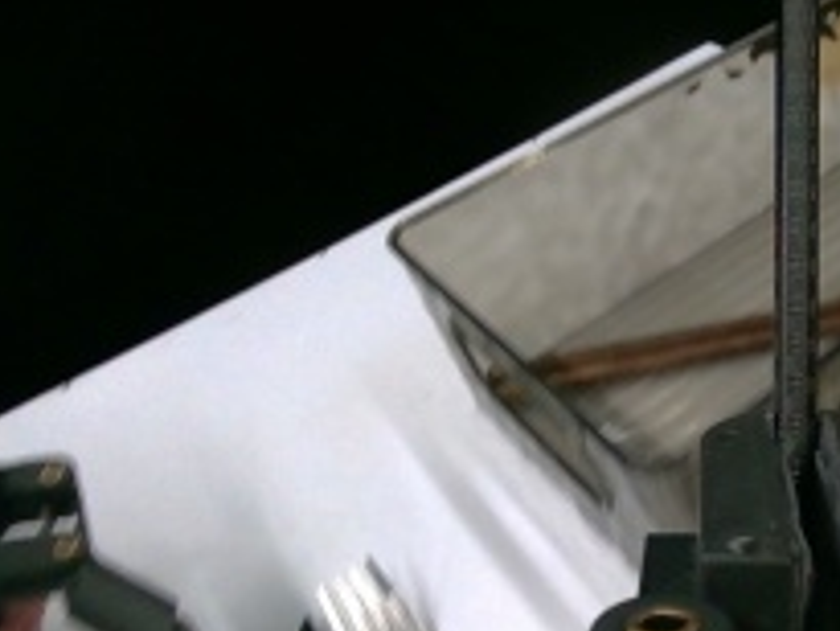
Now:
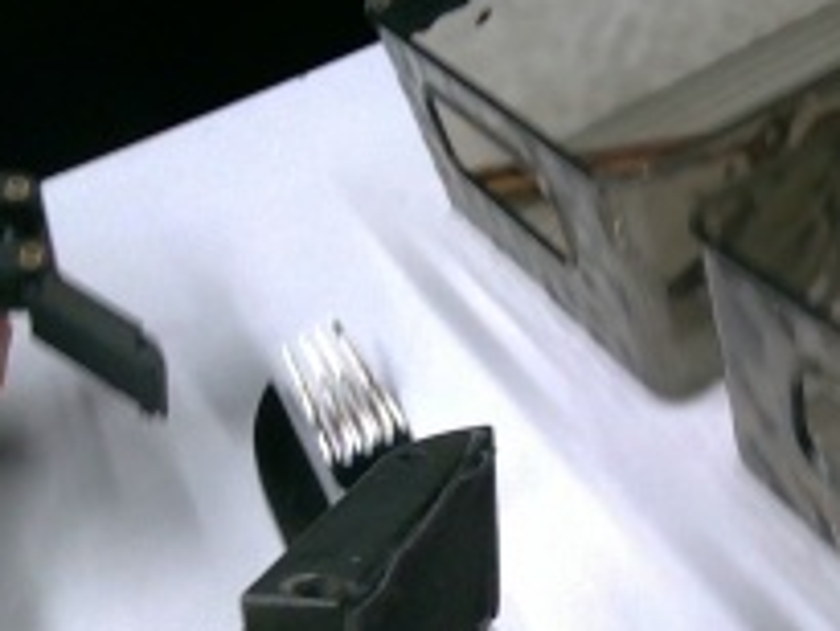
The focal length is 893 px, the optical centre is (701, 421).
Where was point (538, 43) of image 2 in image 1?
[557, 240]
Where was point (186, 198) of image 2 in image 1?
[212, 396]
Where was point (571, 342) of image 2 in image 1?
[608, 564]
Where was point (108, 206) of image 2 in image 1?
[135, 407]
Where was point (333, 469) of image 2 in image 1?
out of view
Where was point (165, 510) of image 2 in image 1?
out of view
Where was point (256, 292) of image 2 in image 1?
[286, 507]
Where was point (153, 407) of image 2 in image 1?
out of view
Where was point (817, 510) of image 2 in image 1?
out of view
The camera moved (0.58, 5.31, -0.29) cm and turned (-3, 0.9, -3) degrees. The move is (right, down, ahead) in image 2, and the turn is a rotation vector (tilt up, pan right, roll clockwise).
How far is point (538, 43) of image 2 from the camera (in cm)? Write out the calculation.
In image 1: (557, 240)
Lens distortion: small
With the camera's turn undone = (557, 240) rotated by (3, -0.9, 3) degrees = (552, 182)
Disparity in y = 182 - 43 = 139 px
Pixels from centre = 182 - 421 = -239 px
Depth = (focal length × move down - pixels from centre × move ahead) / disparity = (893 × 5.31 - (-239) × (-0.29)) / 139 = (4741.83 - 69.31) / 139 = 4672.52 / 139 = 33.6 cm
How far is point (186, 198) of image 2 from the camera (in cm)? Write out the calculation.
In image 1: (212, 396)
Lens distortion: small
With the camera's turn undone = (212, 396) rotated by (3, -0.9, 3) degrees = (195, 322)
Disparity in y = 322 - 198 = 124 px
Pixels from centre = 322 - 421 = -99 px
Depth = (focal length × move down - pixels from centre × move ahead) / disparity = (893 × 5.31 - (-99) × (-0.29)) / 124 = (4741.83 - 28.71) / 124 = 4713.12 / 124 = 38.0 cm
